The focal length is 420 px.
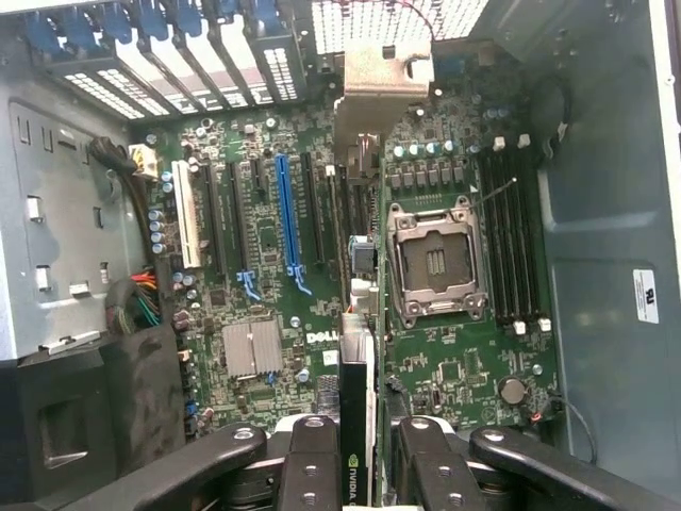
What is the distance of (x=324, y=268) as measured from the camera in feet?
1.13

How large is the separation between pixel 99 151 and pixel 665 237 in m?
0.34

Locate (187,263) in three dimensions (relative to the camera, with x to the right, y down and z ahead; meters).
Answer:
(-0.121, 0.002, 0.332)

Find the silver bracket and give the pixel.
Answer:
(385,76)

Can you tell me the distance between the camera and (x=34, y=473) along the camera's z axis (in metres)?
0.20

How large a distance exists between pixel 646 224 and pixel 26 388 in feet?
1.10

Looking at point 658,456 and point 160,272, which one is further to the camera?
point 160,272

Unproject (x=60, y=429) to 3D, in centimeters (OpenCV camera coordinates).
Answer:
(-14.5, 8.8, 21.5)

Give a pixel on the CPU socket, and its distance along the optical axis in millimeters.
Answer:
(436, 262), 343 millimeters

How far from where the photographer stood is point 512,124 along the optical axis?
341 mm

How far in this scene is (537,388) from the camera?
34.7 centimetres

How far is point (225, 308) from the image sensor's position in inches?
13.62

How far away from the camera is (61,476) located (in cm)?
21.0

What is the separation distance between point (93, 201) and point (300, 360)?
193 mm

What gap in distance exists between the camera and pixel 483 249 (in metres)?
0.34

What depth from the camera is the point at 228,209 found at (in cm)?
34.5

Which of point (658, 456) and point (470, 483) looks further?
point (658, 456)

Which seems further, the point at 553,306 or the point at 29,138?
the point at 553,306

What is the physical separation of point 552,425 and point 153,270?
1.160 feet
